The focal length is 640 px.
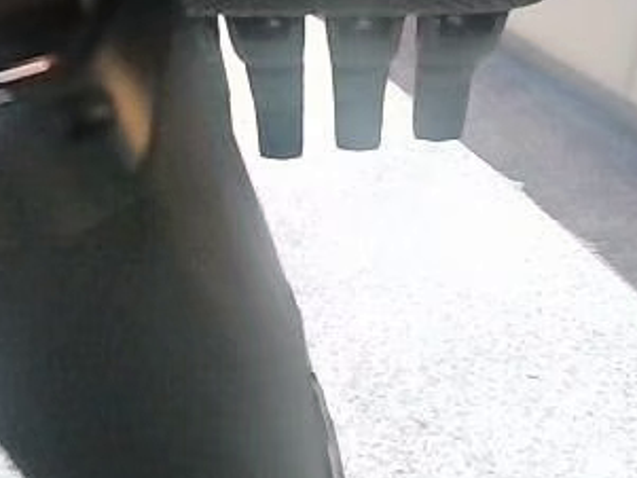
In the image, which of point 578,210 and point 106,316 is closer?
point 106,316

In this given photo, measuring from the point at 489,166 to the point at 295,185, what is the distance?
22.2 centimetres

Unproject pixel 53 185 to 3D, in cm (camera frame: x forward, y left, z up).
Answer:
(5.8, 2.4, 0.5)

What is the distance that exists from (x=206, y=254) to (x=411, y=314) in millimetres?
507

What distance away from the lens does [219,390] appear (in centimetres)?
7.7

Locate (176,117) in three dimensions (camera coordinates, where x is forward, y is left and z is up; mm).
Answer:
(64, 14, 13)

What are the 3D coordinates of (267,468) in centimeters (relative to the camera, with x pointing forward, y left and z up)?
(8.5, 0.6, -2.9)

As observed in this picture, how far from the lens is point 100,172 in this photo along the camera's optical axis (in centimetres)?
5.9

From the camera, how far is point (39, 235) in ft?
0.197

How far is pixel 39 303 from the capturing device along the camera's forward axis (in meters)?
0.064

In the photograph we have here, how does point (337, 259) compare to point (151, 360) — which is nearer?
point (151, 360)

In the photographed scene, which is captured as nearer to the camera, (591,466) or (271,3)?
(271,3)

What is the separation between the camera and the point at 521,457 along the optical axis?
468mm

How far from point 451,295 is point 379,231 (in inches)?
4.06

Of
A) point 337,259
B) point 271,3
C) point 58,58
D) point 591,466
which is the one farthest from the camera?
point 337,259

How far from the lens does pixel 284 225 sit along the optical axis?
0.657 meters

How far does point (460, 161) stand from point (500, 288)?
200 mm

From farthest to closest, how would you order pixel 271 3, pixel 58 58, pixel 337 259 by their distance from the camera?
1. pixel 337 259
2. pixel 271 3
3. pixel 58 58

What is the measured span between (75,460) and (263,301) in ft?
0.092

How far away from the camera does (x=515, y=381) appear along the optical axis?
1.683 ft

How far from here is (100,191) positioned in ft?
0.196

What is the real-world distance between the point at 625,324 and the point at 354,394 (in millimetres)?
241

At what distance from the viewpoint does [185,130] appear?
66 millimetres
